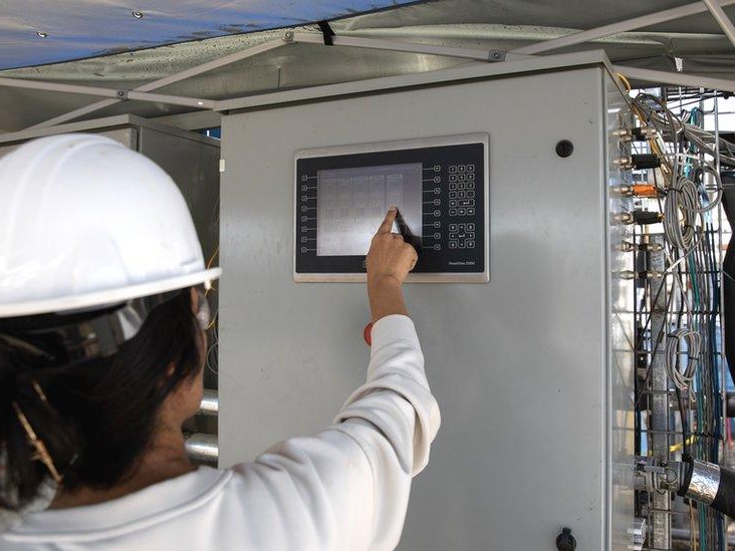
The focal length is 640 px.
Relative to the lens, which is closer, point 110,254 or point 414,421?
point 110,254

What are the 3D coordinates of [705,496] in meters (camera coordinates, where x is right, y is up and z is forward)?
(0.94, -0.61, 1.79)

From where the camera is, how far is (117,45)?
202 cm

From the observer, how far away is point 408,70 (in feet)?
7.61

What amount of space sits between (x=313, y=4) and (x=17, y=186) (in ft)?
3.97

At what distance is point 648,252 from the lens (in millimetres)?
1834

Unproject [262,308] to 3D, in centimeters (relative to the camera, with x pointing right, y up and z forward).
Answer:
(-28, -9, 168)

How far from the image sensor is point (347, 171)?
1540 mm

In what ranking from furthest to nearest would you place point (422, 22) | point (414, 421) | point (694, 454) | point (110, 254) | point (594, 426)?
point (694, 454), point (422, 22), point (594, 426), point (414, 421), point (110, 254)

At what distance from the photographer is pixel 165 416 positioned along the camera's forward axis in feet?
2.63

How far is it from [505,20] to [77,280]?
1.69 meters

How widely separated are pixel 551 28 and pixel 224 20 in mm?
1013

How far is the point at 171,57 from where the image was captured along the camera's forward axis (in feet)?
7.99

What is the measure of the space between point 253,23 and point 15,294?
137 cm

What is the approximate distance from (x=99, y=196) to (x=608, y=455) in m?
1.10

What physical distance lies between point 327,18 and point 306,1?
0.14m

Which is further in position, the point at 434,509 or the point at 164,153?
the point at 164,153

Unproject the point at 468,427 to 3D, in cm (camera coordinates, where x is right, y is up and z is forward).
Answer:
(23, -34, 144)

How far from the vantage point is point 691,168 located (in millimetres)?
2302

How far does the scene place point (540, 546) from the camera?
1.36 m

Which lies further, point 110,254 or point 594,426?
point 594,426

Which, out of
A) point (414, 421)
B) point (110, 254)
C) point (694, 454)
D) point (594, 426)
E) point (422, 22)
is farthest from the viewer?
point (694, 454)

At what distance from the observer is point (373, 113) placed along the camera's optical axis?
1533 mm
